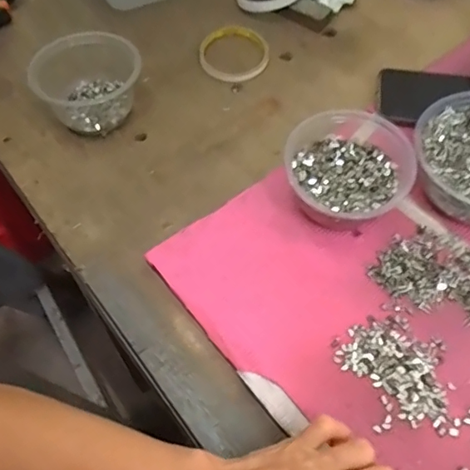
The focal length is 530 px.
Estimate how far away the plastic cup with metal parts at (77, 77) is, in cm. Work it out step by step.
Endpoints: (27, 71), (141, 71)
Actual span: about 12.4 cm
Span in the image = 141 - 27 = 114 px
Depth = focal length * actual span / span in the image = 530 * 12.4 / 114 = 57.6 cm
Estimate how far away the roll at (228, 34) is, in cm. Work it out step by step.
Endpoints: (198, 54), (269, 54)
Actual span: about 8.5 cm
Span in the image = 269 - 198 = 71 px
Depth = focal length * actual span / span in the image = 530 * 8.5 / 71 = 63.5 cm
